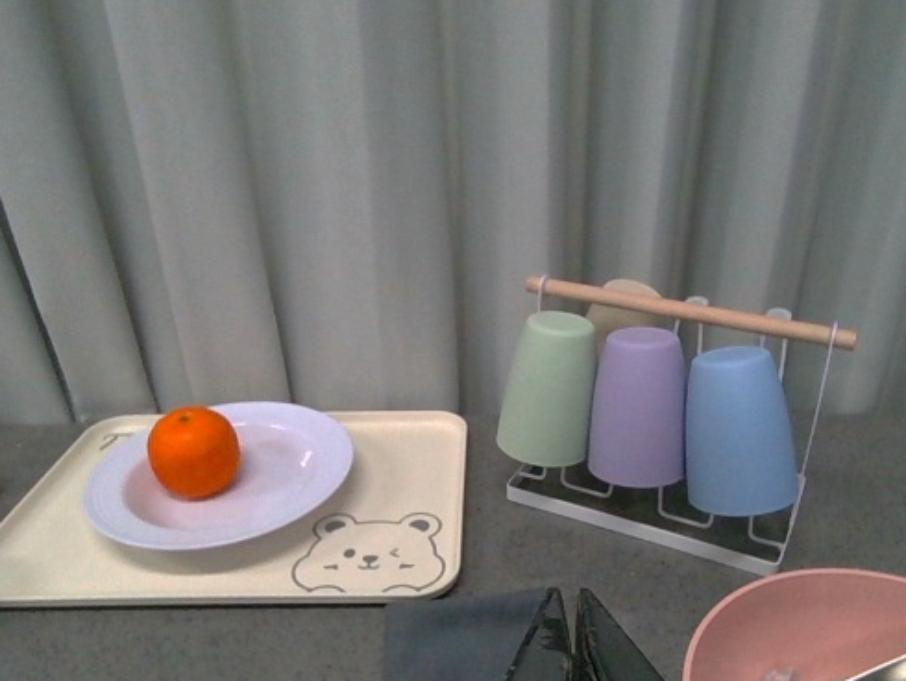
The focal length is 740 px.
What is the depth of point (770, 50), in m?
0.628
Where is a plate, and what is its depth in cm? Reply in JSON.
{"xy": [294, 461], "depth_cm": 70.4}
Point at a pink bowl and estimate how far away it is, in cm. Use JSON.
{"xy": [821, 637], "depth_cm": 41.6}
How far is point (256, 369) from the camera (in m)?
0.747
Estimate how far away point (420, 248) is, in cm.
69.2
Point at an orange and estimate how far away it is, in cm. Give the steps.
Location: (195, 454)
Edges: (195, 406), (195, 500)
Size in pixels = 500 - 406 = 94 px
True size: about 8.2 cm
Depth = focal length * true size / size in pixels = 740 * 8.2 / 94 = 64.6 cm
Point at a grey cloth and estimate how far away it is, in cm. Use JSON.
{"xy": [442, 676], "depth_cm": 46.6}
